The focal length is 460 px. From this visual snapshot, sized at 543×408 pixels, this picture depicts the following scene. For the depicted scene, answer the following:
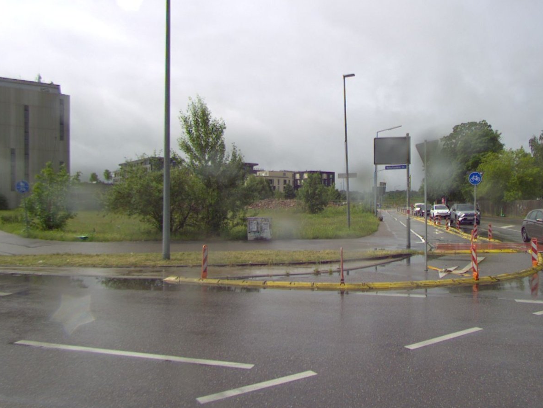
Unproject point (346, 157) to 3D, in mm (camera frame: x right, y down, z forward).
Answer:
(3974, -2355, 23852)

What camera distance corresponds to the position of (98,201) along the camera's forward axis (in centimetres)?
2119

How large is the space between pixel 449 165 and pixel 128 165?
202ft

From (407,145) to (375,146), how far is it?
1266 millimetres

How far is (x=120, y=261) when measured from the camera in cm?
1284

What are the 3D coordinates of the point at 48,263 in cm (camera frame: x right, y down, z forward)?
(-591, 151, 1249)

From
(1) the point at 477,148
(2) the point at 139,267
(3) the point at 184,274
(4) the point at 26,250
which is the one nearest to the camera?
(3) the point at 184,274

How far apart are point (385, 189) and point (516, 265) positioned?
30.3 m

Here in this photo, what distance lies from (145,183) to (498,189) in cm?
4958

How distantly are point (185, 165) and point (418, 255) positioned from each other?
11.7m

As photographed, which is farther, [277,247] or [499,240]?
[499,240]

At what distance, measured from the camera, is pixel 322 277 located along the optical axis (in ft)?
34.7

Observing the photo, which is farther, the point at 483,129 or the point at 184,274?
the point at 483,129

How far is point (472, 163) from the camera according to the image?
207 feet

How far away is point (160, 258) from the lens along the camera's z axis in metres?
13.4

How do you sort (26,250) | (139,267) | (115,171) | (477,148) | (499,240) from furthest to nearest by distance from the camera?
(477,148), (115,171), (499,240), (26,250), (139,267)

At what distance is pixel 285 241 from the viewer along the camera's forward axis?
20521mm

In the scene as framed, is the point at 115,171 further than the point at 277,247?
Yes

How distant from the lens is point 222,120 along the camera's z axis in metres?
21.3

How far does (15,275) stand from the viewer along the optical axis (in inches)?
431

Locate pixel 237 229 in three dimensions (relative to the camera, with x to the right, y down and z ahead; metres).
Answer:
(-1.83, 1.32, 25.20)

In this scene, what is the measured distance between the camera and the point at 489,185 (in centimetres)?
5464

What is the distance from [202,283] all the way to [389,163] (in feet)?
37.2
